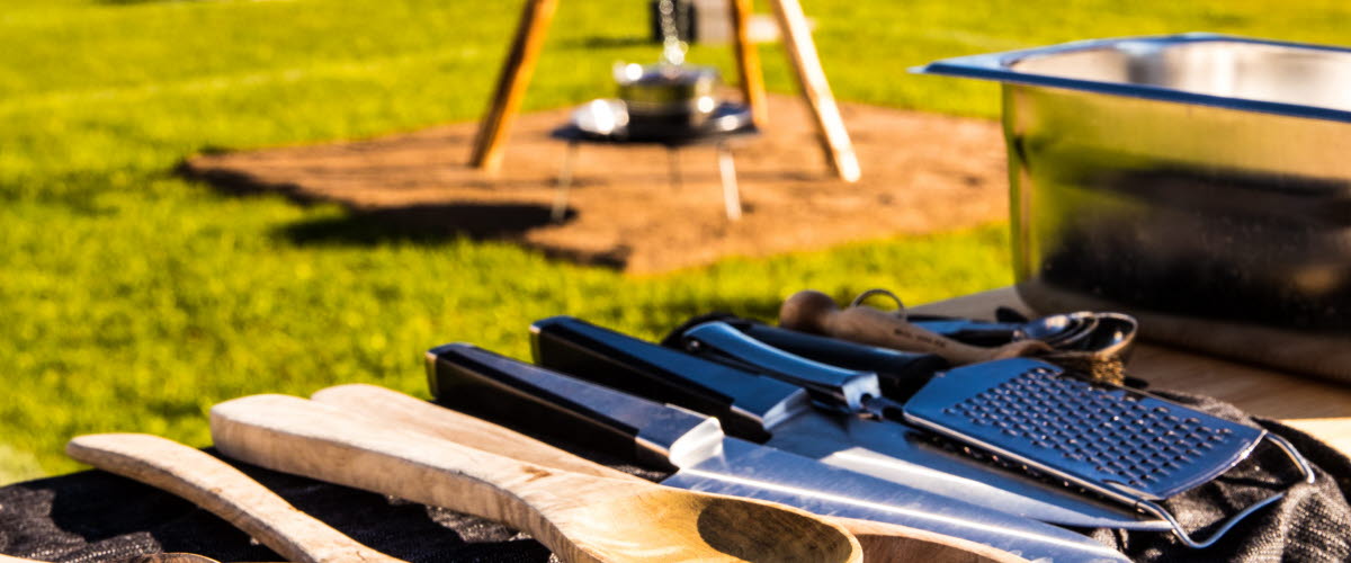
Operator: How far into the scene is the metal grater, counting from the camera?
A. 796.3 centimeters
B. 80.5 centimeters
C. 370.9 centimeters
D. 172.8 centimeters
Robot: B
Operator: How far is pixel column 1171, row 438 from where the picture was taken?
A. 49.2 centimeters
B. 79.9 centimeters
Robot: B
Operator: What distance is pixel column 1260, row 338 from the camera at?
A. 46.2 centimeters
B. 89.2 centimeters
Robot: B
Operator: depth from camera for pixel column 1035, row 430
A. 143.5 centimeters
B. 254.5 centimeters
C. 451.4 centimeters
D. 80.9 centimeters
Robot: D
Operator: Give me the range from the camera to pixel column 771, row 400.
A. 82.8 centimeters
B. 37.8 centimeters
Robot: A
